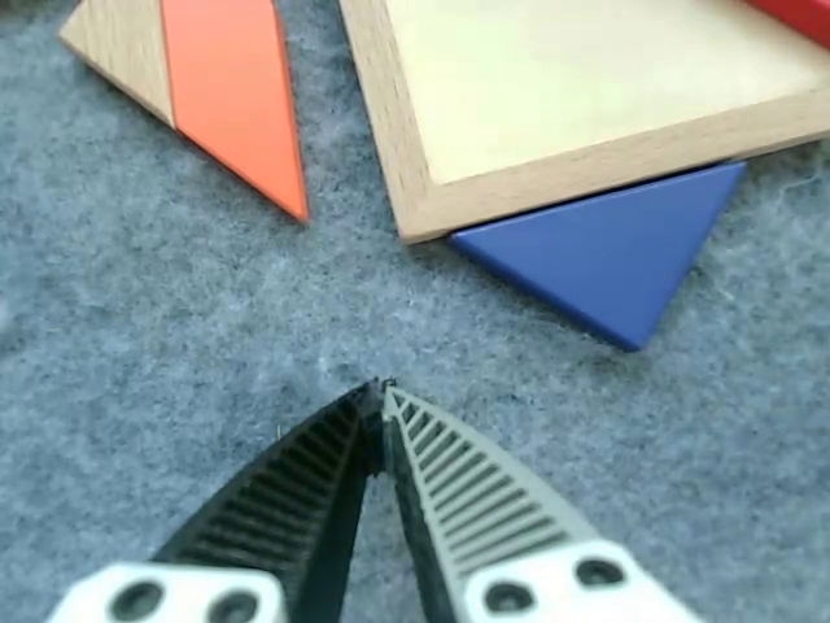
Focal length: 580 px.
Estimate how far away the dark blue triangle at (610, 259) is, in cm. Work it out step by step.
Actual span ≈ 3.3 cm
Opposite edges: (595, 197), (633, 350)
Span in pixels = √((633 − 595)² + (350 − 197)²) = 158 px
Depth = focal length × actual span ÷ span in pixels = 580 × 3.3 ÷ 158 = 12.1 cm
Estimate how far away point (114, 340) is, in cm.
13.4
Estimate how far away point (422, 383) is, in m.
0.132
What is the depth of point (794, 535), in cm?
12.8
